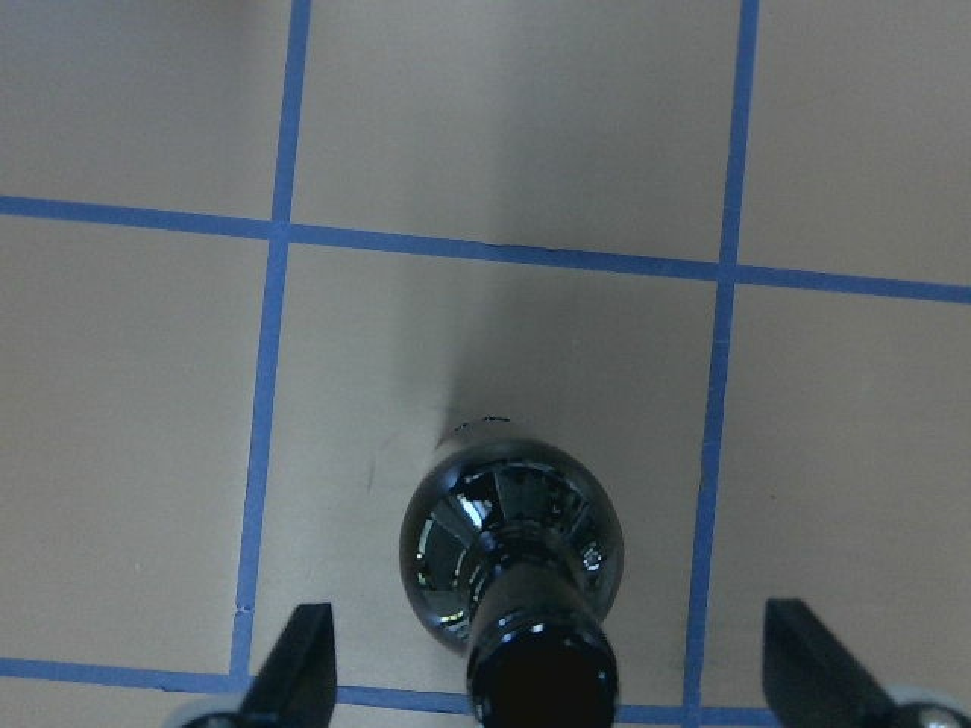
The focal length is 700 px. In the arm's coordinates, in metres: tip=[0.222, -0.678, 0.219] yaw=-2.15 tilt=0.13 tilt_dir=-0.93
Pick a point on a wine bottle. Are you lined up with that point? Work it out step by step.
Wine bottle: pixel (509, 524)
Going straight down, the gripper lands at: (543, 618)
Offset right in the picture: about -0.005 m
Offset up in the picture: about 0.013 m
Picture right, in the arm's axes = (cos(yaw), sin(yaw)) = (cos(-2.15), sin(-2.15)) = (-0.547, -0.837)
Picture up, in the arm's axes = (-sin(yaw), cos(yaw)) = (0.837, -0.547)
Move = offset right * picture right + offset up * picture up = -0.005 * (-0.547, -0.837) + 0.013 * (0.837, -0.547) = (0.014, -0.003) m
Goal = tip + move = (0.222, -0.678) + (0.014, -0.003) = (0.236, -0.681) m
Distance to move = sqrt(0.014^2 + (-0.003)^2) = 0.014 m
Lined up (within 0.02 m)? 0.014 < 0.02, so yes
